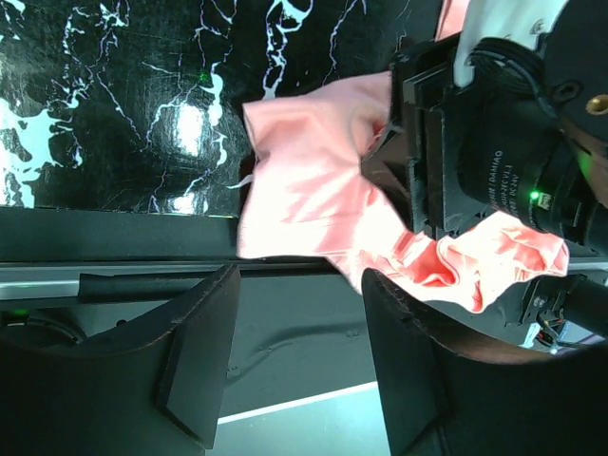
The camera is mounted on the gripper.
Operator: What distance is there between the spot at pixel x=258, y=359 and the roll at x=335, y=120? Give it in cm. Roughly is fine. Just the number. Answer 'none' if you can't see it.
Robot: none
Operator: Where in the image do you see the shirt, and how far from the camera (in cm)? Answer 'none' if you can't see it.
Robot: x=313, y=189, 26 cm
Operator: Work out how far the spot at pixel x=52, y=89 is from the camera's viewpoint. Give it in cm. Roughly is fine. Just the number.
Robot: 18
